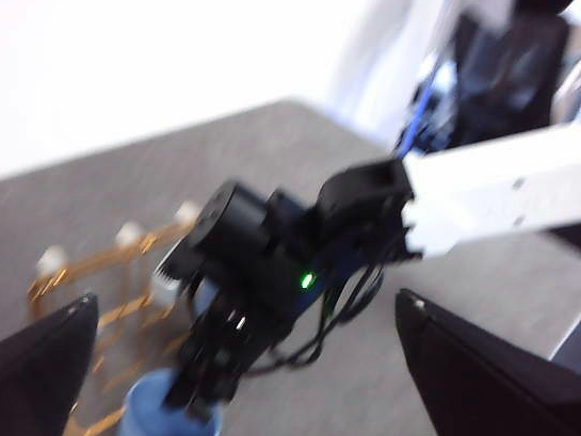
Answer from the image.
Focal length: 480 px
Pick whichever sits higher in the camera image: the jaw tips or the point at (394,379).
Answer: The jaw tips are higher in the camera image.
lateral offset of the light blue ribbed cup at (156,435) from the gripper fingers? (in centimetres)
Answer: I'd say 8.8 centimetres to the left.
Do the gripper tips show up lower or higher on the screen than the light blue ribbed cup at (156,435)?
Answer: In the photo, the gripper tips appear higher than the light blue ribbed cup at (156,435).
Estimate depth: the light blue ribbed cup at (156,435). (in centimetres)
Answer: Approximately 46.5 centimetres.
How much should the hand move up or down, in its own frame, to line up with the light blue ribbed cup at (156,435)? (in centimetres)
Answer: Estimate: 29.3 centimetres down.
